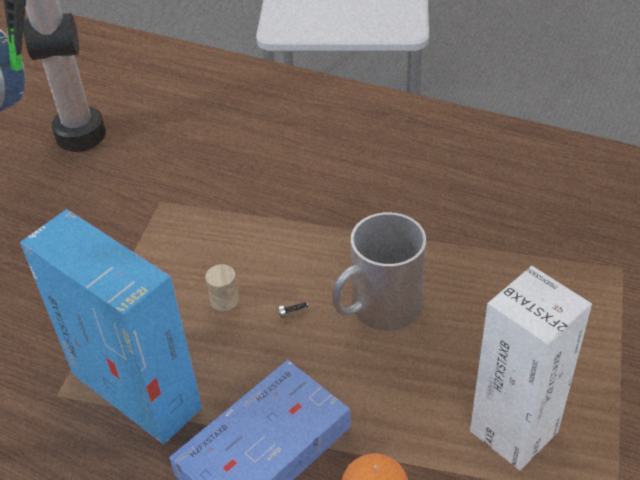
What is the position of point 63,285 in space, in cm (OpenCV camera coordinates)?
(-24.8, 4.4, 87.8)

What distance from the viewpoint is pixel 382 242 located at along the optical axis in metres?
1.076

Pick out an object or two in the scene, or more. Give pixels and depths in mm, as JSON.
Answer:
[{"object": "mug", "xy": [385, 284], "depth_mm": 1009}]

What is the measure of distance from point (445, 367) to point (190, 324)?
1.004 ft

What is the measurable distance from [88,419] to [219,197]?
0.372 m

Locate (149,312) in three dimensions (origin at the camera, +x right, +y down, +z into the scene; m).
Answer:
(-0.159, 0.068, 0.845)

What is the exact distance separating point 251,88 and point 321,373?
558mm

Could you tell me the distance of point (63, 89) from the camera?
4.129 ft

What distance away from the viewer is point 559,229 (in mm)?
1172

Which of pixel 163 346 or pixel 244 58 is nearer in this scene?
pixel 163 346

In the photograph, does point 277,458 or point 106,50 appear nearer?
point 277,458

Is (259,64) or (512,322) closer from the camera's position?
(512,322)

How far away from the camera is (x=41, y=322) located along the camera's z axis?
1.099m

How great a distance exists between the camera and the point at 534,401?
84.4cm

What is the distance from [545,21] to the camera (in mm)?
3132

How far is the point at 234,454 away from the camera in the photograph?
36.12 inches

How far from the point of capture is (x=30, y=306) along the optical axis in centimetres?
111.8

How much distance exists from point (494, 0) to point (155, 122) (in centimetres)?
217.6
